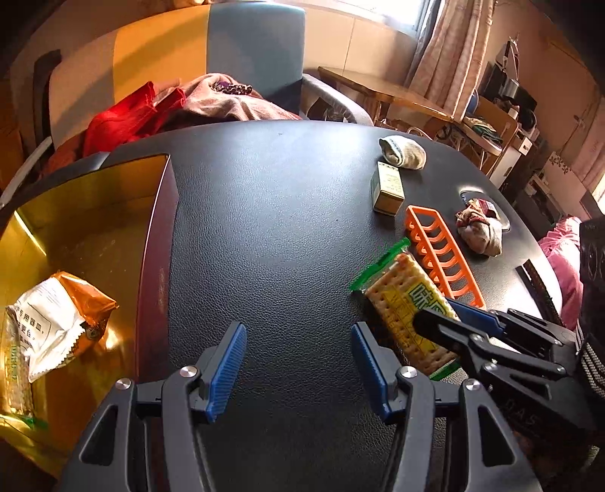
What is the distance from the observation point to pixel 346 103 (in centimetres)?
54.0

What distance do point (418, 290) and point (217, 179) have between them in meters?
0.244

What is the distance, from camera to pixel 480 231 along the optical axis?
0.230m

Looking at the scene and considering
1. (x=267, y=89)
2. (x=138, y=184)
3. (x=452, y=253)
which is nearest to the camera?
(x=138, y=184)

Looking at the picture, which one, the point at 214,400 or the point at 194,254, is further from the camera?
the point at 194,254

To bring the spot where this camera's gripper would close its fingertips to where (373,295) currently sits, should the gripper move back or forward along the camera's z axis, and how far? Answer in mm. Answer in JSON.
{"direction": "forward", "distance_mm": 44}

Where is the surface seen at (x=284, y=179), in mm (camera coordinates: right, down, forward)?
(-16, -103, 268)

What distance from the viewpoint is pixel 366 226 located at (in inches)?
9.57

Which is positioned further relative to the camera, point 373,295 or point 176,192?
point 176,192

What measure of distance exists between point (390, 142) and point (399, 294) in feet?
0.938

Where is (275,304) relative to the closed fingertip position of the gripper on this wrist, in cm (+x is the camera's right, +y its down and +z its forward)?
(-1.7, -0.4, 4.8)

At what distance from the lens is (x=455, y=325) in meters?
0.110

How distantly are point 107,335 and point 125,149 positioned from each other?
337 mm

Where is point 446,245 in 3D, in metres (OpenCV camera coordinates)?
(0.171, -0.022, 0.226)

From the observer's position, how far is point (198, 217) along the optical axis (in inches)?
8.57

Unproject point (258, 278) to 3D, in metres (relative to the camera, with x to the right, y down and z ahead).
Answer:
(-0.032, 0.011, 0.189)

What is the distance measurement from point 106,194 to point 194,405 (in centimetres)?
25.7

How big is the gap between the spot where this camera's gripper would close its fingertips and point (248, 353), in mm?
50

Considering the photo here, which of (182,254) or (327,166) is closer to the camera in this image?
(182,254)

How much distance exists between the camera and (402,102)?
666mm

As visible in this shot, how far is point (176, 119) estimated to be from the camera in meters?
0.425

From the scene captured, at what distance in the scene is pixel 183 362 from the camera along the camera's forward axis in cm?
14.0

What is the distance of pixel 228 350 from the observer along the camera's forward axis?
92 millimetres

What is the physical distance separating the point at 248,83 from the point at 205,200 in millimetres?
747

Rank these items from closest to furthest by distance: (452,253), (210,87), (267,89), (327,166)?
(452,253) → (327,166) → (210,87) → (267,89)

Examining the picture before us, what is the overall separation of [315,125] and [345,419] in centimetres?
44.8

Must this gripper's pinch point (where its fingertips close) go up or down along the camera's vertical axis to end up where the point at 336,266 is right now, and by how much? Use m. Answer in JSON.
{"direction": "up", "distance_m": 0.033}
